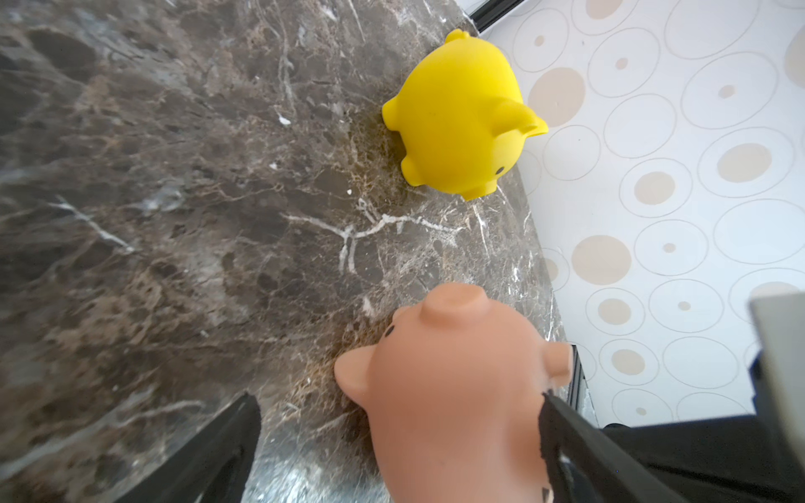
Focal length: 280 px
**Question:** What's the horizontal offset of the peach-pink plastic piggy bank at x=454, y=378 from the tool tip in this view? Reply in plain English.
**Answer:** Roughly 0.023 m to the right.

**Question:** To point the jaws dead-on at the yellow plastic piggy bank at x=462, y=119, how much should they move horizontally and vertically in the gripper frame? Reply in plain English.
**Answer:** Go 0.048 m to the right and 0.075 m up.

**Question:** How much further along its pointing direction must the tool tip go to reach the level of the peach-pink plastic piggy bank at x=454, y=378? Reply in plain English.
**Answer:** About 0.021 m.

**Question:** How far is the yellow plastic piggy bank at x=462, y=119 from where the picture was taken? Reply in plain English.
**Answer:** Depth: 0.208 m.

